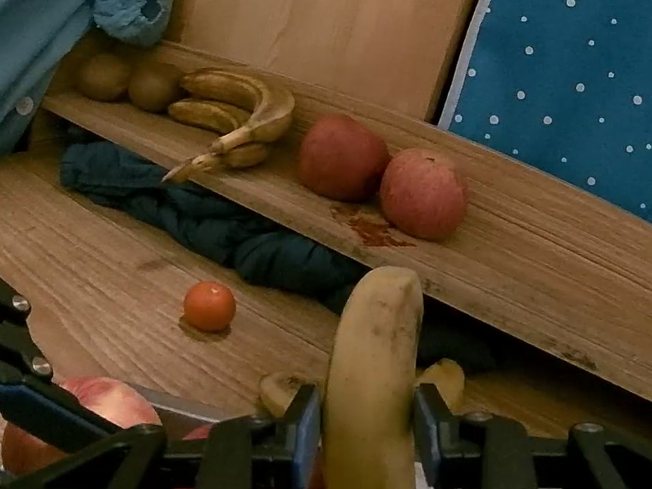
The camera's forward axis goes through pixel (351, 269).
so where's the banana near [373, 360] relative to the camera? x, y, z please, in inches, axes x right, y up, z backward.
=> (0.1, -1.0, -5.6)
